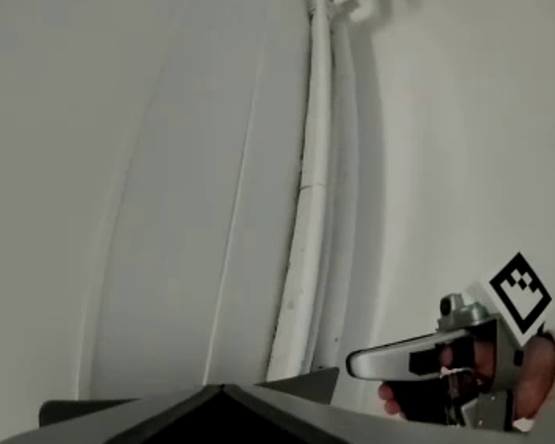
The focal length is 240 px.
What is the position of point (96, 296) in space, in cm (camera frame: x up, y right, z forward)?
(-13.2, -34.5, 35.5)

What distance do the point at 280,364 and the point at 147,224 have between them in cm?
56.6

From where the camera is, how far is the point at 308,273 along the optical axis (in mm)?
742

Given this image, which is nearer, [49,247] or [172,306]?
[49,247]

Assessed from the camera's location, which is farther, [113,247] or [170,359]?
[170,359]

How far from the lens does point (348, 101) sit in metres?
1.330

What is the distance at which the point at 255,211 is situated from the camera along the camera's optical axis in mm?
730

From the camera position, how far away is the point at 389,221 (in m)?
1.278

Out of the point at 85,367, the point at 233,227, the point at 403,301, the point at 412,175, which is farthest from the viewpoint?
the point at 412,175

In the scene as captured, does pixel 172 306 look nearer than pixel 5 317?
No

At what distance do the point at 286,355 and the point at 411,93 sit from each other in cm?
174.2

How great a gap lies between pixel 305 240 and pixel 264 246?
0.138 meters

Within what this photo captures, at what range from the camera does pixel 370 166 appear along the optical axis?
146.5 centimetres

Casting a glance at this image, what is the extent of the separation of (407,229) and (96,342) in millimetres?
1363

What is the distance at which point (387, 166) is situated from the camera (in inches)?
55.52

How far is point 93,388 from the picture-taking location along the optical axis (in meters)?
0.302

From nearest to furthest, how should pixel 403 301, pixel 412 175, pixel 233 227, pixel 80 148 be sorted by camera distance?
pixel 80 148, pixel 233 227, pixel 403 301, pixel 412 175

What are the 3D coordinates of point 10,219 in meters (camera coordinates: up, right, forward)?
(0.034, -0.445, 0.254)

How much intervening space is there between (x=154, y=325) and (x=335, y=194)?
90.0 cm

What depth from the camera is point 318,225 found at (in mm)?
800

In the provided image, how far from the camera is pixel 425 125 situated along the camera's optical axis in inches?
54.05

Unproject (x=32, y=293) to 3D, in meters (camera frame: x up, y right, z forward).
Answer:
(-0.103, -0.419, 0.261)

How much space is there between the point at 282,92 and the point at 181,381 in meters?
1.053
